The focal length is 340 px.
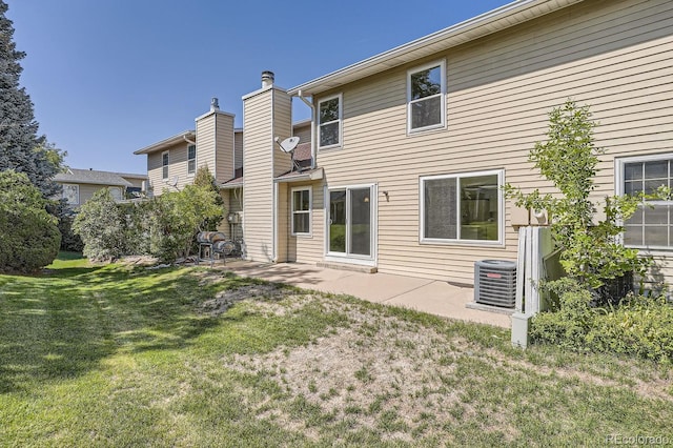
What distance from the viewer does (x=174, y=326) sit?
5.09 meters

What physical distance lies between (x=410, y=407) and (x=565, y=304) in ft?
7.94

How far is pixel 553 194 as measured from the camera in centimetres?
607

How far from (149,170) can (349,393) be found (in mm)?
19101

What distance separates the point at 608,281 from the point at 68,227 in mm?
20352

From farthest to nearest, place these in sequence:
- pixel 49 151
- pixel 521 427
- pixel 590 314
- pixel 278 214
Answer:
pixel 49 151 > pixel 278 214 > pixel 590 314 > pixel 521 427

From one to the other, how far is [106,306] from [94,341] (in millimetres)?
2131

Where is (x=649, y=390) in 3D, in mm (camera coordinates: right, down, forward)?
(2751, 1466, 3000)

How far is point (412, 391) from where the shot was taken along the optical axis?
3.16 metres

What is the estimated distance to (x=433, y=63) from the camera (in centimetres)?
763

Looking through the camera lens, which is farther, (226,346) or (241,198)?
(241,198)

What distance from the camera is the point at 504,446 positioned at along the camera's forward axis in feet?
7.86

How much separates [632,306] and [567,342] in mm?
1452

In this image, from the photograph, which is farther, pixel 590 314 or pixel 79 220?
pixel 79 220

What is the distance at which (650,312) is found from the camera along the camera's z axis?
3746mm

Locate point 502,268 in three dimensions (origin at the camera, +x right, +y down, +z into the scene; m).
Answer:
(2.57, 0.69, 5.30)

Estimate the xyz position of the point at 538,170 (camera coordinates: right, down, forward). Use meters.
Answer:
(3.74, -0.98, 6.30)

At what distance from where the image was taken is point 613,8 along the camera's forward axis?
562 centimetres

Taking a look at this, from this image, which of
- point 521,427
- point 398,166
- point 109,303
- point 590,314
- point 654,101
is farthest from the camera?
point 398,166

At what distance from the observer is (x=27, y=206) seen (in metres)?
9.70

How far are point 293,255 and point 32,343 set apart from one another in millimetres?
6970

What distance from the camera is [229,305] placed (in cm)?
604

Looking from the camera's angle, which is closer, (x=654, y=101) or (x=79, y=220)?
(x=654, y=101)
